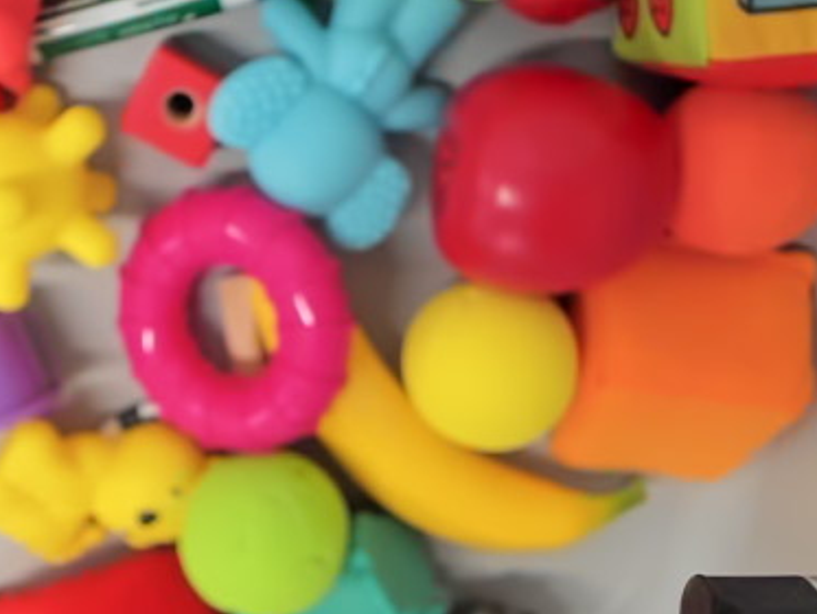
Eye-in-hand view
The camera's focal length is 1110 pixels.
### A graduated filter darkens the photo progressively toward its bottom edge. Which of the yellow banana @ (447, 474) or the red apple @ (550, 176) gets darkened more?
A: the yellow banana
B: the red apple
A: the yellow banana

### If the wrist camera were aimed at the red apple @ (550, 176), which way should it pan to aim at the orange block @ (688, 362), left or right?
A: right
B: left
A: right

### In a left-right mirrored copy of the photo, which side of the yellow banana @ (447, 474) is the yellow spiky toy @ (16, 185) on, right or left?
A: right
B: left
A: right

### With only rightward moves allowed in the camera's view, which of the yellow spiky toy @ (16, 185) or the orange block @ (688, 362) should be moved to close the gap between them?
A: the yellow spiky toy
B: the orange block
A: the yellow spiky toy

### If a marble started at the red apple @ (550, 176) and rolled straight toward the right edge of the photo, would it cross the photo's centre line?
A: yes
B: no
B: no

